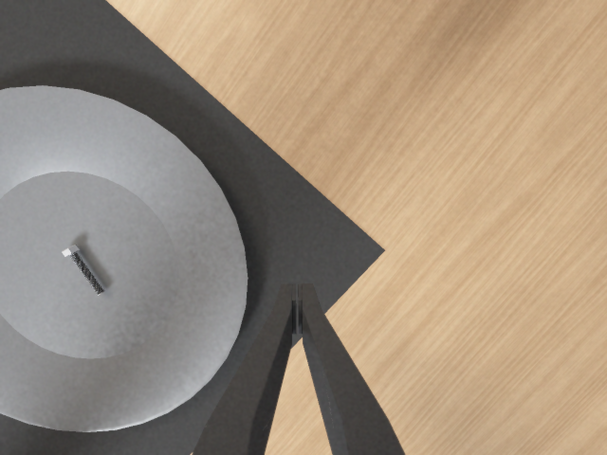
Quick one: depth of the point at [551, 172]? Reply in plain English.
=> The point at [551, 172] has a depth from the camera of 24.1 cm.
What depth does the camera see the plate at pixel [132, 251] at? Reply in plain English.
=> Along the camera's viewing axis, the plate at pixel [132, 251] is 24.1 cm out.
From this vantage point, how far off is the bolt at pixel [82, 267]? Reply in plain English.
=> The bolt at pixel [82, 267] lies at roughly 23.6 cm from the camera.
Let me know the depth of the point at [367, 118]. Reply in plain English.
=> The depth of the point at [367, 118] is 23.1 cm.
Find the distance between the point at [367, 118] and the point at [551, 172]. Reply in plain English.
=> Straight-line distance, the point at [367, 118] to the point at [551, 172]: 14.0 cm.
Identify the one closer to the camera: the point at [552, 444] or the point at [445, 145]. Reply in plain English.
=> Comparing the point at [552, 444] with the point at [445, 145], the nearer to the camera is the point at [445, 145].
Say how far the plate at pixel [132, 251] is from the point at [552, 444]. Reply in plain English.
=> The Euclidean distance from the plate at pixel [132, 251] to the point at [552, 444] measures 37.9 cm.
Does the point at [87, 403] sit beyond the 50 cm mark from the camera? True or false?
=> false
